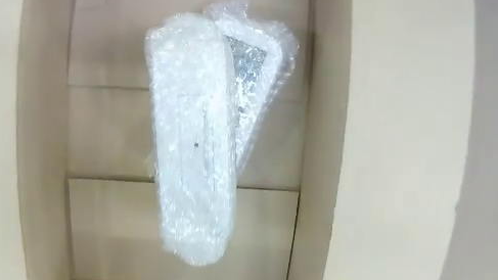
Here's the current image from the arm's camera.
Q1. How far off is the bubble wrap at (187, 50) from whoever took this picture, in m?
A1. ~0.221m

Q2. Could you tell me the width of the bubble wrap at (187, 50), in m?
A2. ~0.052m

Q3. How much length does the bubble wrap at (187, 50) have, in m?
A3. ~0.172m

